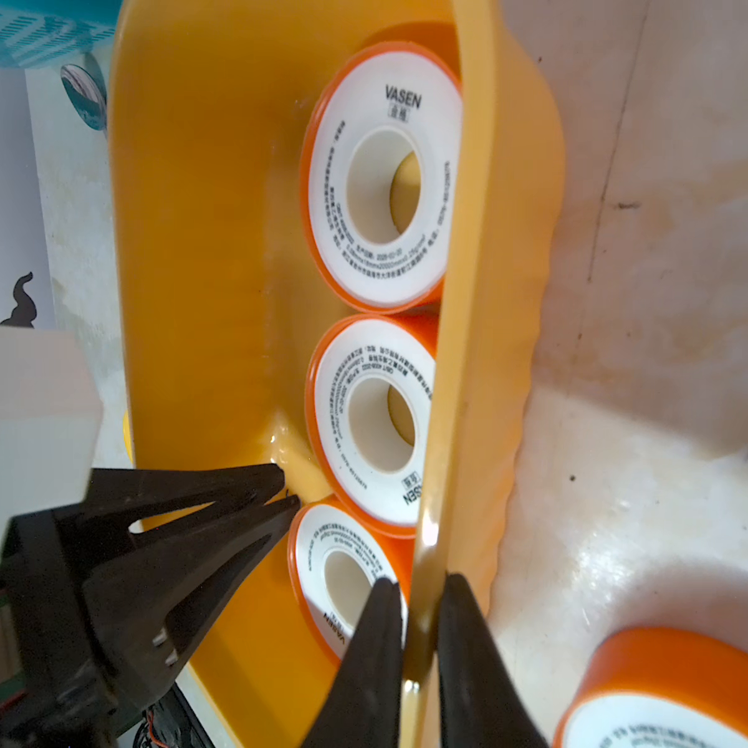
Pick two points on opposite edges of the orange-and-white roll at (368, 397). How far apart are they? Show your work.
Physical size ≈ 7.1 cm
Opposite edges: (355, 517), (377, 315)
Apparent size = √((377 - 355)² + (517 - 315)²) = 203 px
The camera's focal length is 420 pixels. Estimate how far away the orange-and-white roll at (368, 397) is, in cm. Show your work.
Distance = focal length × physical size / apparent size = 420 × 7.1 / 203 = 14.7 cm
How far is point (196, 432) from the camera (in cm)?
20.5
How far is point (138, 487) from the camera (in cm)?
15.9
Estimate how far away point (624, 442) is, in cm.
11.9
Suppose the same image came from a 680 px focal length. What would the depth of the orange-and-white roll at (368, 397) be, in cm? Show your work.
Distance = focal length × physical size / apparent size = 680 × 7.1 / 203 = 23.8 cm
